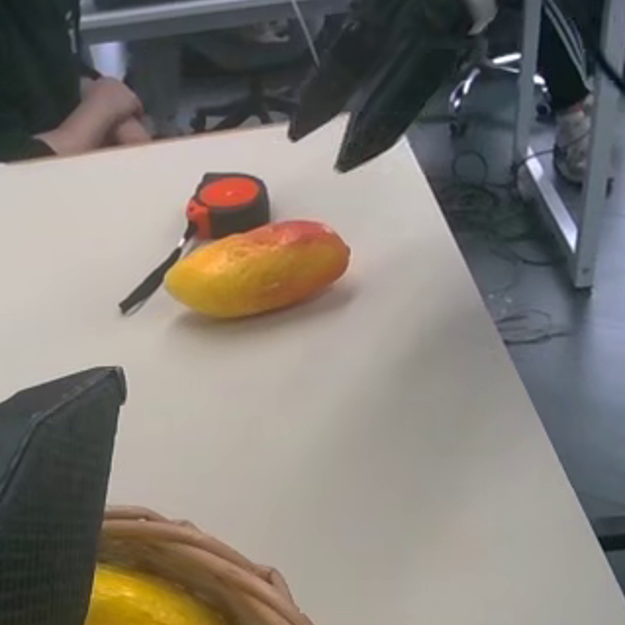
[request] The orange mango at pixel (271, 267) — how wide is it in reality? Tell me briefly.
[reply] I'd put it at 2.0 inches.
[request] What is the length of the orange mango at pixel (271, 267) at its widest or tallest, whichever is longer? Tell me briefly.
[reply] Estimated 4.5 inches.
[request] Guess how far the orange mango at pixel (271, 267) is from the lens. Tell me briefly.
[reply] 18.9 inches.
